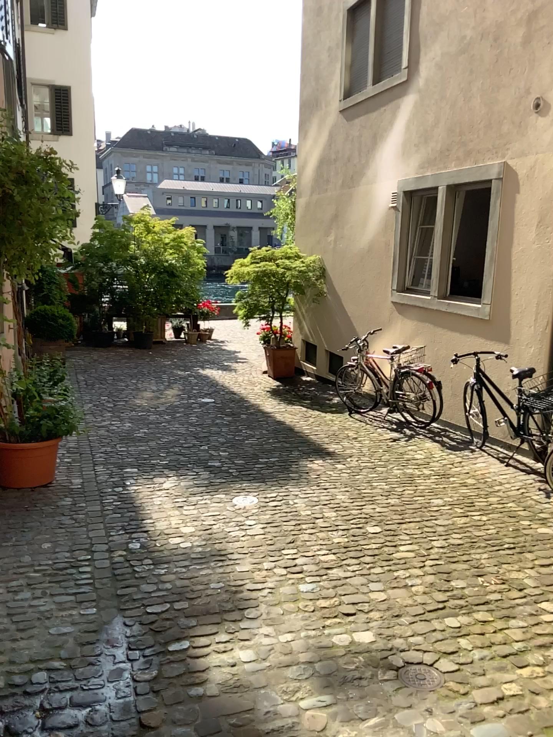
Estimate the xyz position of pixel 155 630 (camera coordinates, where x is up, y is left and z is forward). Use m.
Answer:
(-1.21, 0.56, 2.82)

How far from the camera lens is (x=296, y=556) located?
3.63m

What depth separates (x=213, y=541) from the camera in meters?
3.80

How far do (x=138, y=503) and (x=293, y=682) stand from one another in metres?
2.16

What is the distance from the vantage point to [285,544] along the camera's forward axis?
3.78 metres

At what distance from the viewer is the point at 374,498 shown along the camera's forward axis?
15.1 ft

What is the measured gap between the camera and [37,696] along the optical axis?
7.72 ft

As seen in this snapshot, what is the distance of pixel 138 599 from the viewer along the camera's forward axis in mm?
3090

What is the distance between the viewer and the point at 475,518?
424cm

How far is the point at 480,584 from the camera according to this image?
3.31 metres

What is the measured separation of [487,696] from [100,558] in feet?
7.05

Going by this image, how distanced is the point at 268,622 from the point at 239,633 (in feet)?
0.54

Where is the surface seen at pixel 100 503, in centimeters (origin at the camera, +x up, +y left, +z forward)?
(-97, 125, 433)

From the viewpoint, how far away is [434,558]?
3.61 meters

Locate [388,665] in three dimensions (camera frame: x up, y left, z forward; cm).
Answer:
(-127, -47, 261)
